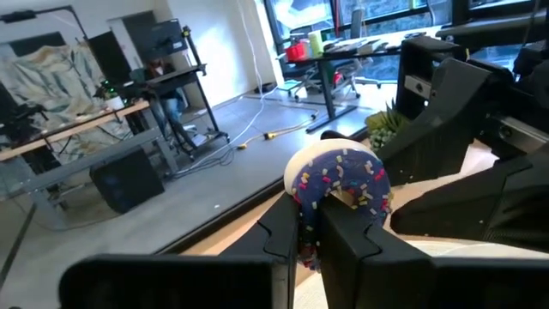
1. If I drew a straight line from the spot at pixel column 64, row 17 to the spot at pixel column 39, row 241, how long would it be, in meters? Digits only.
3.11
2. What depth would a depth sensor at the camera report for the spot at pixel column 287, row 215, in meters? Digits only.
0.08
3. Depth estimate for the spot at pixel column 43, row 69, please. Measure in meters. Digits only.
3.74
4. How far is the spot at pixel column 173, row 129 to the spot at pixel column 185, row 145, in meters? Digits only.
0.22
